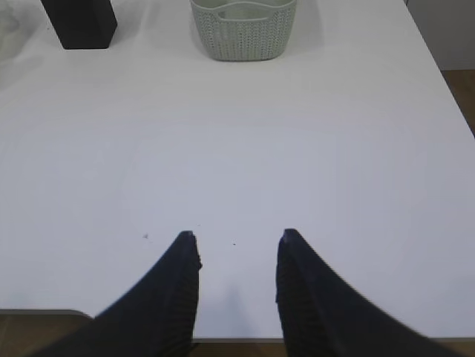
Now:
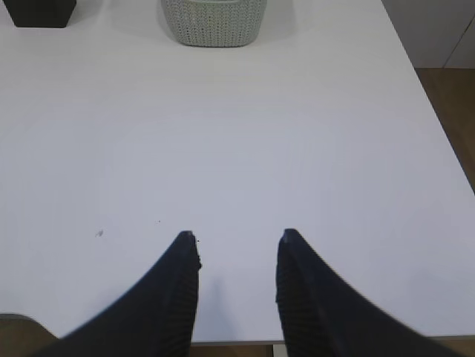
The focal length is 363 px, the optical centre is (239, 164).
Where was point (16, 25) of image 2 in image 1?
[64, 48]
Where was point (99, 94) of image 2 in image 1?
[139, 108]
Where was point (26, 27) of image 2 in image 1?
[73, 49]
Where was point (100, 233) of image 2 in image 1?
[145, 237]
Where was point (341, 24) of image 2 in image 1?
[368, 34]
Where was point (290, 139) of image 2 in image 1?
[319, 147]
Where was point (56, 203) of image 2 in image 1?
[105, 209]
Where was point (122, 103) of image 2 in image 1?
[160, 116]
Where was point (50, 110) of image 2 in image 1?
[97, 125]
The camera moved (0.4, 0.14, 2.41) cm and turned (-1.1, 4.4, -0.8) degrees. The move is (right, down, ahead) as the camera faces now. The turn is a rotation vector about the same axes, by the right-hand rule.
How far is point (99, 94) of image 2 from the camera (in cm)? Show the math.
Same point in image 1: (139, 108)
Lens distortion: small
Corrected for the turn = (139, 108) rotated by (1.1, -4.4, 0.8) degrees = (109, 98)
Disparity in x = 109 - 99 = 10 px
Pixels from centre = 109 - 239 = -130 px
Depth = (focal length * move right - pixels from centre * move ahead) / disparity = (363 * 0.4 - (-130) * 2.41) / 10 = (145.2 - (-313.3)) / 10 = 458.5 / 10 = 45.9 cm
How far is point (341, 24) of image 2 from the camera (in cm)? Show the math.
Same point in image 1: (368, 34)
Lens distortion: small
Corrected for the turn = (368, 34) rotated by (1.1, -4.4, 0.8) degrees = (340, 31)
Disparity in y = 31 - 24 = 7 px, too small to triangulate
Depth ≈ 57.0 cm
